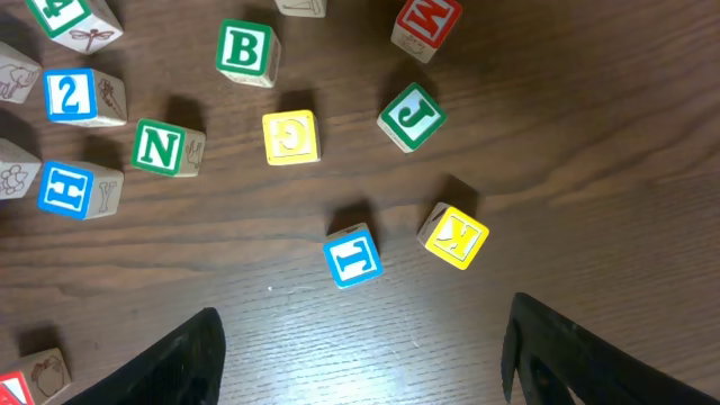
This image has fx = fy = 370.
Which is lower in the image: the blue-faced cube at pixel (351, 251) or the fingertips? the fingertips
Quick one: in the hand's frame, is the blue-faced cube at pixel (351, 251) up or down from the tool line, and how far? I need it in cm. 4.9 down
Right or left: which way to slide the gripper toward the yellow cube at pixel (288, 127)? left
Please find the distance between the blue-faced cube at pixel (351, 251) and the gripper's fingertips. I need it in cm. 12.8
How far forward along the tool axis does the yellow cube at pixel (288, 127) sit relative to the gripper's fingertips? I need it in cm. 14.3
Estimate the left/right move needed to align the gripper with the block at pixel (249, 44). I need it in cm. 6.4 to the left
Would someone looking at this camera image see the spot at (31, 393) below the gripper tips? yes
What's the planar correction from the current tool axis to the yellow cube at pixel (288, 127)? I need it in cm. 4.1 to the left, 2.1 up
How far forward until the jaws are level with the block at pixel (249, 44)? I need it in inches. 6.3
